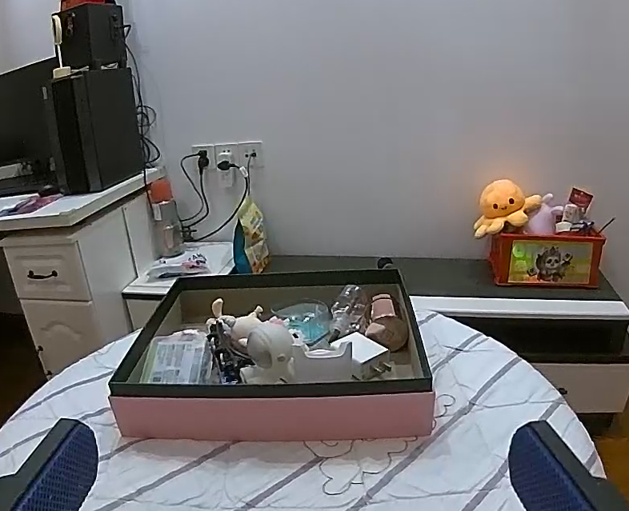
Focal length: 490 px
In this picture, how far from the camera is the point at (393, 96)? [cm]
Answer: 144.1 centimeters.
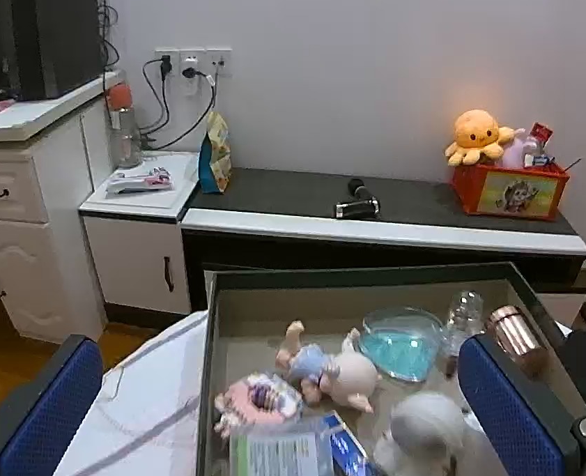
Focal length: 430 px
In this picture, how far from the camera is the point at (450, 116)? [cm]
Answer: 125.7 centimeters.
